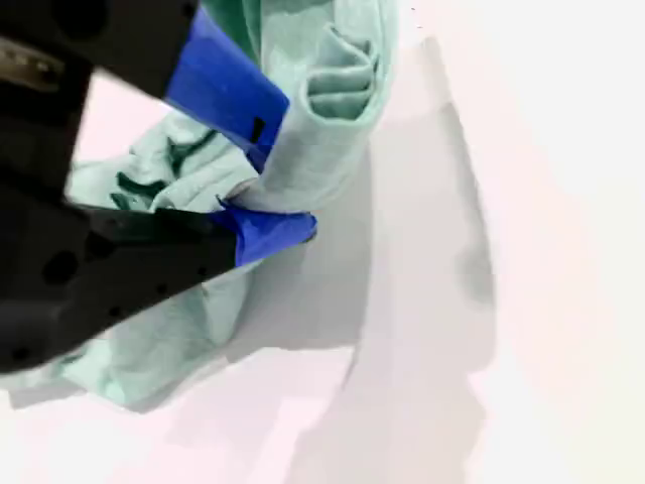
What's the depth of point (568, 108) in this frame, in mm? 129mm
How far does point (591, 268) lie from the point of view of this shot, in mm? 110mm
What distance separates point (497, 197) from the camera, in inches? 5.2in
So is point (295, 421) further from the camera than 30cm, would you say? no
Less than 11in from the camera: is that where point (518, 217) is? yes
